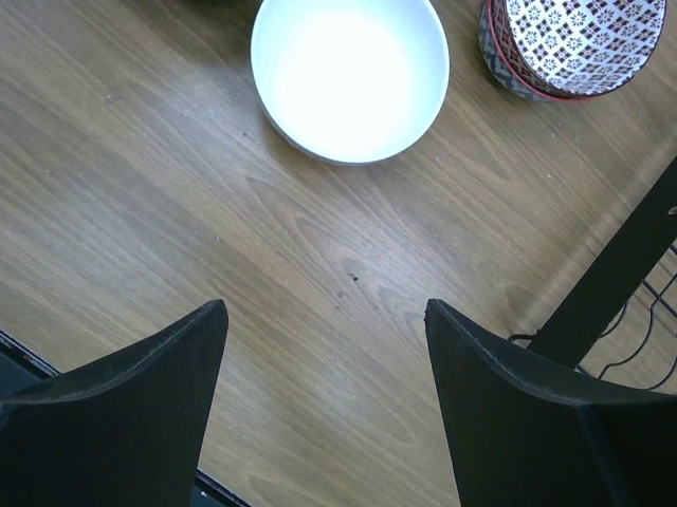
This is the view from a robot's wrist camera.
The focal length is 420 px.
Question: How far are the tips of the gripper jaws from the white bowl at pixel column 351, row 73?
Answer: About 0.175 meters

